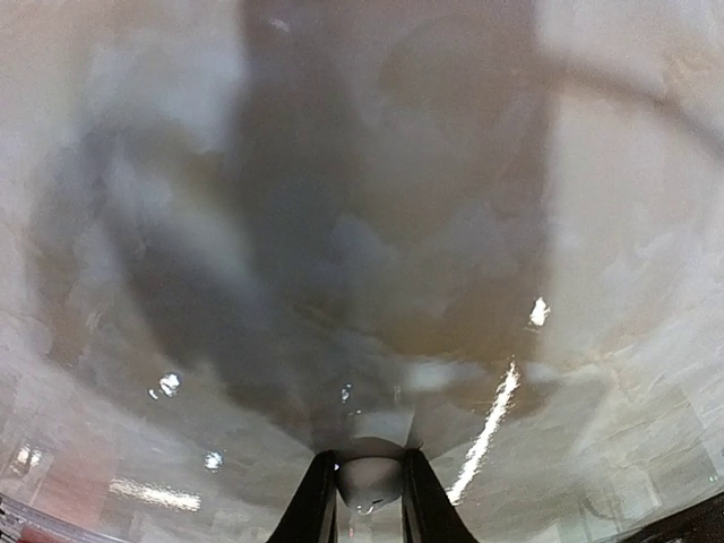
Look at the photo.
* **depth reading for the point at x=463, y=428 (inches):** 3.4
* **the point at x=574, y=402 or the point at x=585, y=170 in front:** point at x=585, y=170
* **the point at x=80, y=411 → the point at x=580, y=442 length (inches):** 5.8
